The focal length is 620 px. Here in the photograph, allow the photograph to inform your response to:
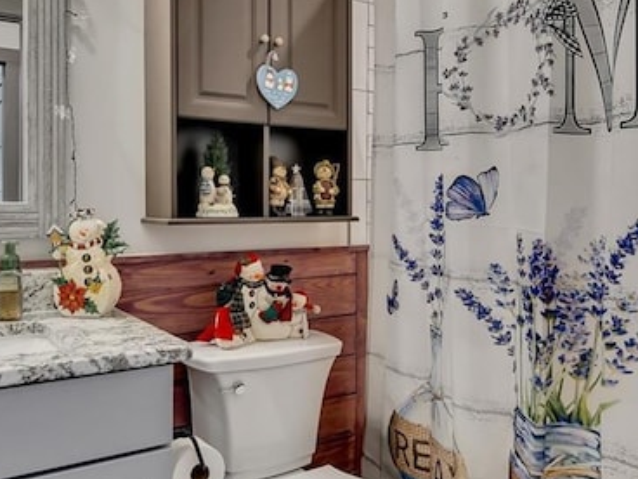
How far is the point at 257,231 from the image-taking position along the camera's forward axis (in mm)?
1917

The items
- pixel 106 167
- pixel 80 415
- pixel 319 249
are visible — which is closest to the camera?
pixel 80 415

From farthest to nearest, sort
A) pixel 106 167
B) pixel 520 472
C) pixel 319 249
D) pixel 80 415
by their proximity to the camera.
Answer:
pixel 319 249, pixel 106 167, pixel 520 472, pixel 80 415

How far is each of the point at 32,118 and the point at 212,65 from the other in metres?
0.48

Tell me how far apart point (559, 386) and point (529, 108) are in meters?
0.58

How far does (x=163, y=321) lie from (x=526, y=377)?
96cm

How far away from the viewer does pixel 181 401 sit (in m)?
1.78

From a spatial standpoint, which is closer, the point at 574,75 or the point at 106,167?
the point at 574,75

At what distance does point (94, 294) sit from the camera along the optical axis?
1.50 m

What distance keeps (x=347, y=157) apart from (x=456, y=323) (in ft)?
2.20

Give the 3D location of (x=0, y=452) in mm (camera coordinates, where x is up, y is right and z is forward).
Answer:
(-355, -536, 1060)

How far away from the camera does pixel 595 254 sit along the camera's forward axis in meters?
1.22

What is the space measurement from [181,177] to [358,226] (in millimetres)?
672

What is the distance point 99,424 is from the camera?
3.76 ft

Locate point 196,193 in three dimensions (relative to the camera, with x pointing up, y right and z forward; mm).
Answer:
(133, -349, 1753)

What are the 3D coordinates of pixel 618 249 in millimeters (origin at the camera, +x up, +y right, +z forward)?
(-16, 559, 1175)

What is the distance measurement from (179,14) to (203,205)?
1.67 feet

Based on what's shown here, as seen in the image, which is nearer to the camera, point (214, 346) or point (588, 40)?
point (588, 40)

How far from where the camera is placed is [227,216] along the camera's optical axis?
170 centimetres

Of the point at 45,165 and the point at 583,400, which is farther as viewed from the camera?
the point at 45,165

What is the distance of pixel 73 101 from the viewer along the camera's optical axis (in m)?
1.58

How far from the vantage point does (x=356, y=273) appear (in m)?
2.11

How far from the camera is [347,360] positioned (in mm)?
2106
